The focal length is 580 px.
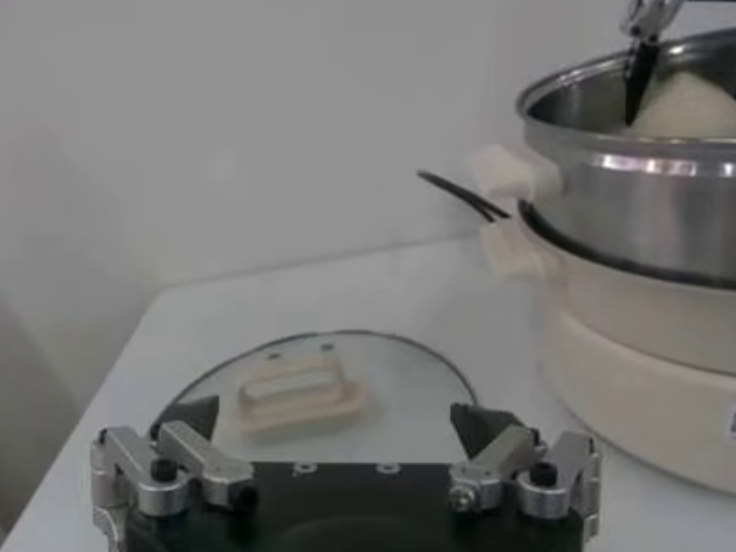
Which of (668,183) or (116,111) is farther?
(116,111)

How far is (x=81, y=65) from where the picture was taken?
62.0cm

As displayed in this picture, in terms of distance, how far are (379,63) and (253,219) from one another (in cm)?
23.8

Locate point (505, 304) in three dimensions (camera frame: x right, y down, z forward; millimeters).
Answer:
(134, 27, 587)

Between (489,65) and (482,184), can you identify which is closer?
(482,184)

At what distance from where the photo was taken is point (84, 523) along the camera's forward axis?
41.9 centimetres

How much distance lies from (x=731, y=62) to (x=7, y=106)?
2.371 feet

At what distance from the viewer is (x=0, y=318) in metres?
0.77

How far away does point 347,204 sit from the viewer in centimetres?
70.5

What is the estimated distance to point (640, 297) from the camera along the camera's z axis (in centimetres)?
33.1

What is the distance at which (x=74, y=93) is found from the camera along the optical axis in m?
0.63

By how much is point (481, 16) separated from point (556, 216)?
1.116 ft

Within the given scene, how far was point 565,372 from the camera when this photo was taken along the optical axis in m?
0.42

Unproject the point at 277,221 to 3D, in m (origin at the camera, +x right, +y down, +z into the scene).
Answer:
(-0.114, -0.068, 0.713)

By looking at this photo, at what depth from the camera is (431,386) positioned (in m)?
0.49

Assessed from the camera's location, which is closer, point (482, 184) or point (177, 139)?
point (482, 184)

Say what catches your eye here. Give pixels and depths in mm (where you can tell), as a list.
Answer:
- glass lid (417, 370)
- steamer (707, 212): 289 mm

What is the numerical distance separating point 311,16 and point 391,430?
0.43 m
